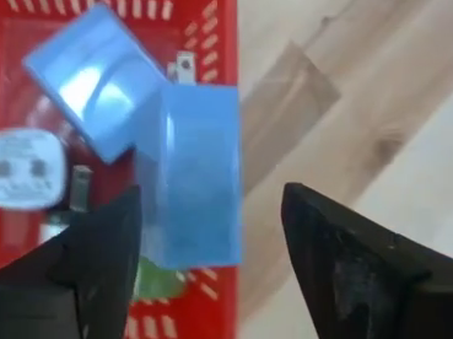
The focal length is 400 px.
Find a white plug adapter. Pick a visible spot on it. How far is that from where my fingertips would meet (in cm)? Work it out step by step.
Where the fingertips would meet: pixel (217, 203), depth ≈ 11.0 cm
White plug adapter: pixel (26, 170), depth ≈ 14.9 cm
Forward = object depth − fingertip depth = 14.9 − 11.0 = 3.9 cm
Right of the fingertips ≈ -6.8 cm
Down from the fingertips ≈ -0.6 cm
Straight-line distance = √(forward² + right² + down²) = √(3.9² + (-6.8)² + (-0.6)²) = 7.9 cm
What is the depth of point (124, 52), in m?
0.16
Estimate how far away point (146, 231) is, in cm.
12.9
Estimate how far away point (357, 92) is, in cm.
21.4
